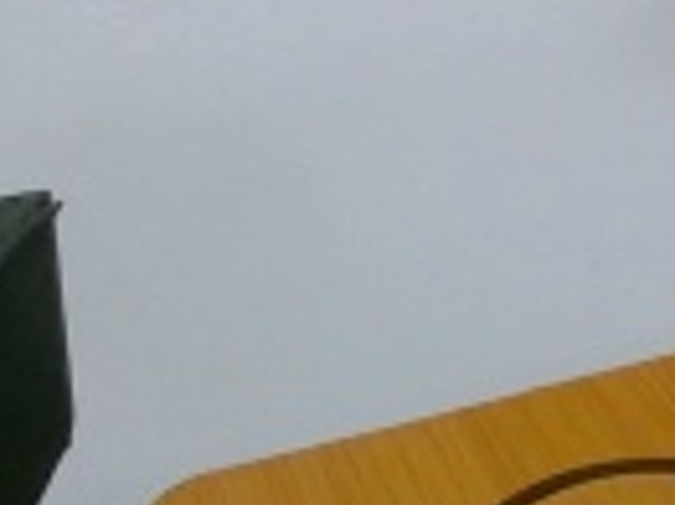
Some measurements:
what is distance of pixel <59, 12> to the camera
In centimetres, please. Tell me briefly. The z-distance from the camera to pixel <59, 12> is 35 cm.
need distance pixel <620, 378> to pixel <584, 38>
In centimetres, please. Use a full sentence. A string stretched from pixel <620, 378> to pixel <584, 38> would measure 16 cm.
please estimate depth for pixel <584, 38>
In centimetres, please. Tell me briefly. The image puts pixel <584, 38> at a depth of 34 cm.
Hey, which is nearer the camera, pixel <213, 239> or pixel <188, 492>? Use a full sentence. Between pixel <213, 239> and pixel <188, 492>, the lens is nearest to pixel <188, 492>.
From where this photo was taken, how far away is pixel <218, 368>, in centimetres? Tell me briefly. Along the camera's viewing axis, pixel <218, 368> is 22 cm out.
